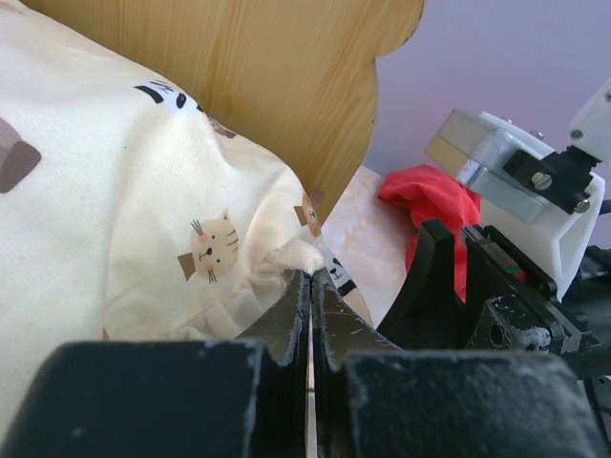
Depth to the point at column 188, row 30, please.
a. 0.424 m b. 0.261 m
b
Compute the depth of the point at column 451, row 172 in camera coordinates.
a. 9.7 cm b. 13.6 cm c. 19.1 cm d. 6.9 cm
b
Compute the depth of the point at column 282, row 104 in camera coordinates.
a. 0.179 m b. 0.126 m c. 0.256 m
c
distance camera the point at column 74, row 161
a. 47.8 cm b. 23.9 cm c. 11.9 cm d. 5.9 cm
c
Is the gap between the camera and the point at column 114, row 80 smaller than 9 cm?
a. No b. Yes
a
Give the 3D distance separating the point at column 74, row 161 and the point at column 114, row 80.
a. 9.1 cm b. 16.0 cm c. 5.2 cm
c
